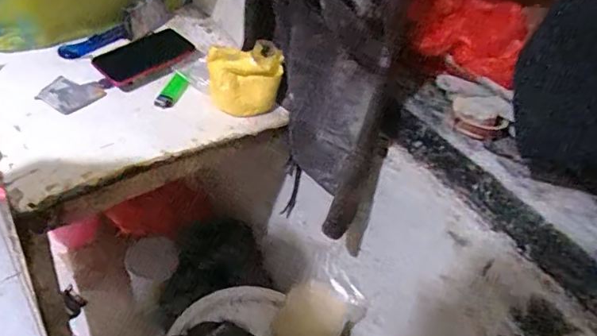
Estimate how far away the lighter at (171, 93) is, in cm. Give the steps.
Endpoints: (184, 76), (160, 107)
True size: about 6.0 cm
Size in pixels = sqrt((184 - 160)^2 + (107 - 76)^2) = 39 px
Focal length: about 500 px
Depth = focal length * true size / size in pixels = 500 * 6.0 / 39 = 76.9 cm
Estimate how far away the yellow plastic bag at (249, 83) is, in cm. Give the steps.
Endpoints: (207, 71), (284, 71)
True size: about 10.9 cm
Size in pixels = 284 - 207 = 77 px
Depth = focal length * true size / size in pixels = 500 * 10.9 / 77 = 70.8 cm
